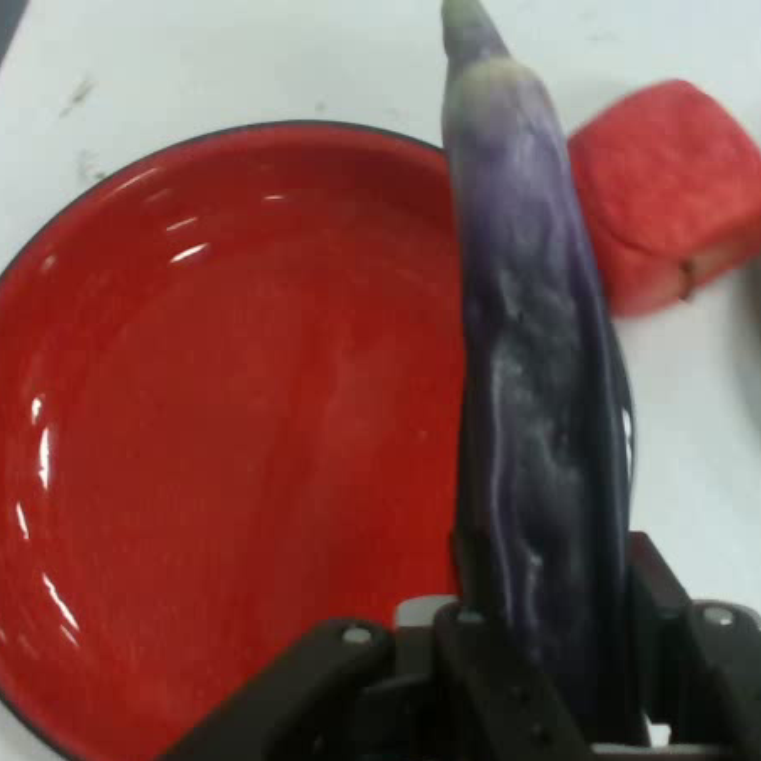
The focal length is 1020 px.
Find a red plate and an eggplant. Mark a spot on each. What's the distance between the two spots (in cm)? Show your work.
Red plate: pixel (192, 458), depth ≈ 37.3 cm
Eggplant: pixel (541, 531), depth ≈ 16.2 cm
Difference in the image plane ≈ 9.5 cm
Depth difference = 37.3 − 16.2 = 21.1 cm
Total distance = √(difference in the image plane² + depth difference²) = √(9.5² + 21.1²) = 23.1 cm
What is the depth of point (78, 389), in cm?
38.1
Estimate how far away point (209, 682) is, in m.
0.351
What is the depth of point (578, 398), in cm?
16.7
